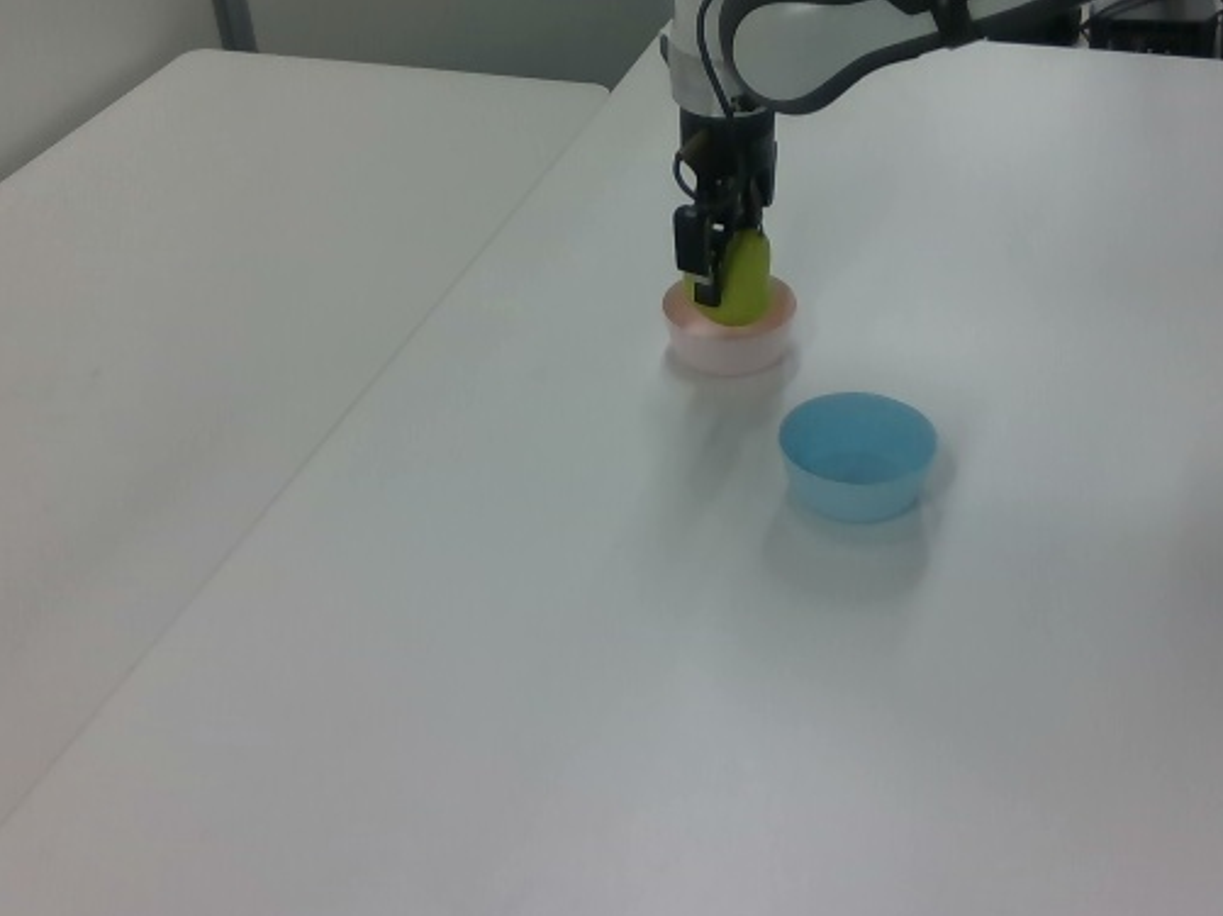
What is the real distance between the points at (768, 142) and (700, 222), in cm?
8.3
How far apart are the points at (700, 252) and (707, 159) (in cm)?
7.2
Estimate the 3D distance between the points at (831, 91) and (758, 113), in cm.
16.8
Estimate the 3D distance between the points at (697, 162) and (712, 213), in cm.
4.4
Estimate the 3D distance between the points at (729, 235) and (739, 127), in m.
0.10
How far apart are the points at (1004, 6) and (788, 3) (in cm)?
13.5
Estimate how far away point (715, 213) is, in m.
1.18
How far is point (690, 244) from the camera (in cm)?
117.4
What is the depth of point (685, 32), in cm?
109.7
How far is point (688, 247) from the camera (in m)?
1.18
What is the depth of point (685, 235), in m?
1.17
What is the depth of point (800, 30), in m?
0.95
